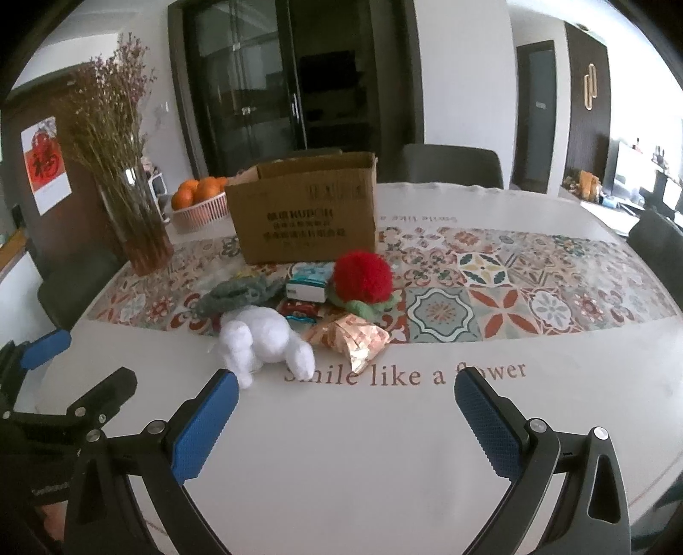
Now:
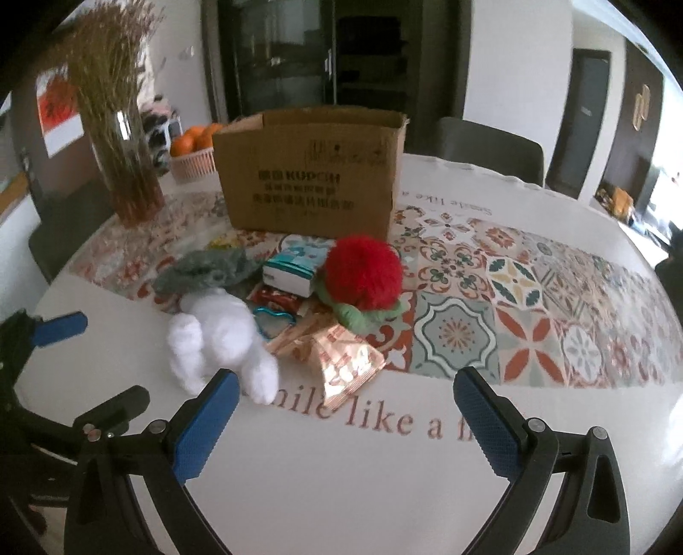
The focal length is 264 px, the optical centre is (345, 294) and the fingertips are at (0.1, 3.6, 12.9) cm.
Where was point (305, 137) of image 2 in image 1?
[303, 183]
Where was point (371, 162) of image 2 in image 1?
[355, 197]
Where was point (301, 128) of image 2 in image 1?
[298, 176]
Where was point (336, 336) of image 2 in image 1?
[352, 321]
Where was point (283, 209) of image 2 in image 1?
[289, 242]
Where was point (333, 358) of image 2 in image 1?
[353, 336]
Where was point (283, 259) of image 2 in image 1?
[301, 277]
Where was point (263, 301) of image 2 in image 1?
[289, 311]
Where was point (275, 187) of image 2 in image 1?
[281, 225]
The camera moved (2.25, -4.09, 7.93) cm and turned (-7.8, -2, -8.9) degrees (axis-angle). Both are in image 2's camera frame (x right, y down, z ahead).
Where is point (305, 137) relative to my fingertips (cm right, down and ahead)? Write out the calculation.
In image 1: (303, 183)
Lens distortion: too large to triangulate
Estimated depth: about 24.1 cm
Right of the camera: about -4.2 cm
Down from the camera: about -16.5 cm
Offset = (right, down, depth) - fingertips = (-4.2, -16.5, 24.1) - (0.1, 3.6, 12.9) = (-4.3, -20.1, 11.2) cm
Between the fingers? no
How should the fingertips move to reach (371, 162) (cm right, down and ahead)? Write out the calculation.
In image 1: (355, 197)
Lens distortion: too large to triangulate
Estimated depth: about 24.8 cm
Right of the camera: about 2.7 cm
Down from the camera: about -13.6 cm
Offset = (right, down, depth) - fingertips = (2.7, -13.6, 24.8) - (0.1, 3.6, 12.9) = (2.6, -17.2, 11.9) cm
Between the fingers? no
